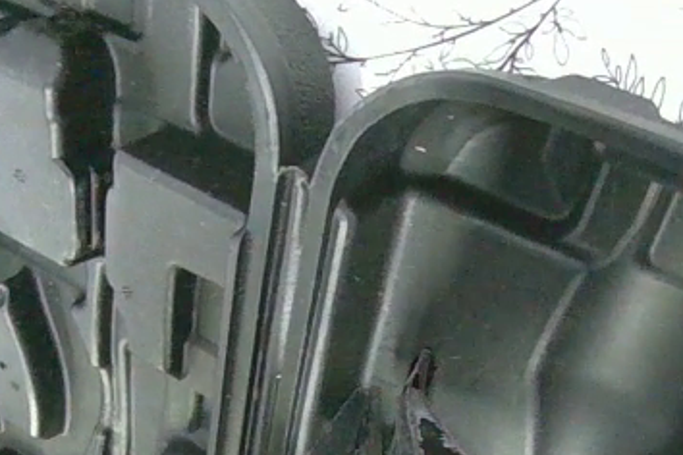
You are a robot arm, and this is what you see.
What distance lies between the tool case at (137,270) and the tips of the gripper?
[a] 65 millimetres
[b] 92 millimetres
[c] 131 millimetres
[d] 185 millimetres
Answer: a
